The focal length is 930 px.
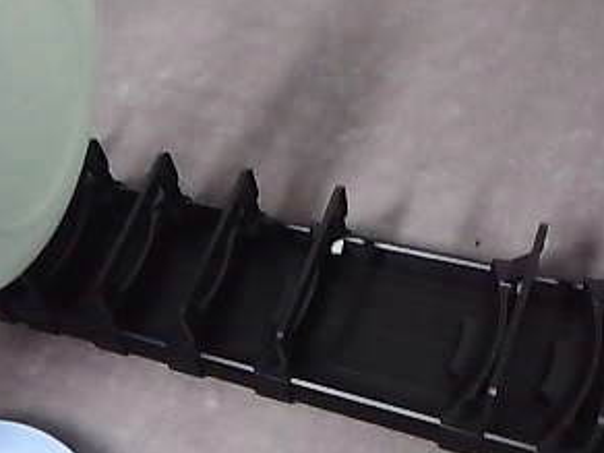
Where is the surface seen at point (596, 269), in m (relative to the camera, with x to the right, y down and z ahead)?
(0.173, 0.027, 0.577)

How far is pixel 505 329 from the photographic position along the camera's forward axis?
530mm

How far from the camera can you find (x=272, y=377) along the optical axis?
1.779 feet

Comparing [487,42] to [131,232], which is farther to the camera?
[487,42]

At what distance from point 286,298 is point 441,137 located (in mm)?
178

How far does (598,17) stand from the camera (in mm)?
679

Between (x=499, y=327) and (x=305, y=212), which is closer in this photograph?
(x=499, y=327)

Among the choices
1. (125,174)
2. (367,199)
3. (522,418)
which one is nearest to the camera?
(522,418)

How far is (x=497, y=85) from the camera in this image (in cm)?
66.3

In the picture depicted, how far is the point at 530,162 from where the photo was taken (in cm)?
62.5

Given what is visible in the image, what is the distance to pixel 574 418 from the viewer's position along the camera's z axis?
0.499 metres

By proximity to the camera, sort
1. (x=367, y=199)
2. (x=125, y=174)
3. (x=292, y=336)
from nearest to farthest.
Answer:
1. (x=292, y=336)
2. (x=367, y=199)
3. (x=125, y=174)

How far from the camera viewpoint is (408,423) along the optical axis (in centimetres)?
52.8

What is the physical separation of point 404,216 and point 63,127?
0.232 m

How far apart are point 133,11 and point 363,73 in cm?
20.3

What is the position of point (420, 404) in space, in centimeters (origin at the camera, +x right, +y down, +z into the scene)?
(6.8, 10.2, 53.6)

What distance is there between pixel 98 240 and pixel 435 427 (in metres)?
0.251

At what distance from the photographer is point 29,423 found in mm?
576

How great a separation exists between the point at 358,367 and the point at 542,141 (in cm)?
19.7

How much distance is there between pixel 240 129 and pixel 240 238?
4.31 inches

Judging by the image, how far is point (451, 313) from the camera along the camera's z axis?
56.6 cm

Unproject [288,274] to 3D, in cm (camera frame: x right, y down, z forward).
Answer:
(-0.8, 3.0, 59.4)

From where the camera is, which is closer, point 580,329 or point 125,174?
point 580,329
